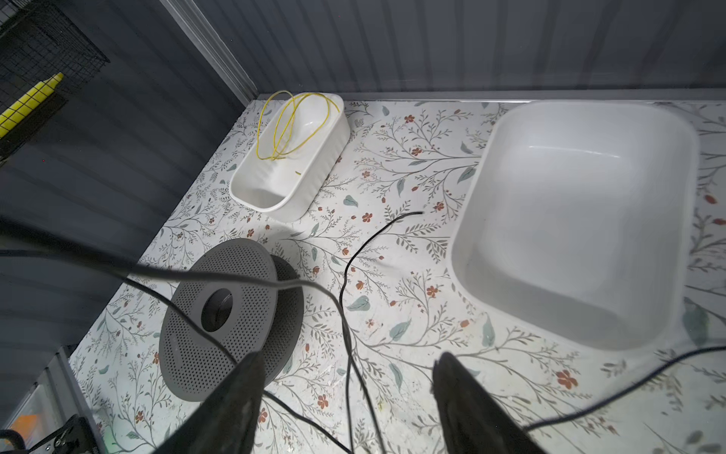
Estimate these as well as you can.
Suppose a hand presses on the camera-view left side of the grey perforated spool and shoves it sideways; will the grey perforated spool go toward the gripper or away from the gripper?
toward the gripper
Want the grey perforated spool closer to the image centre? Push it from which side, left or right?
left
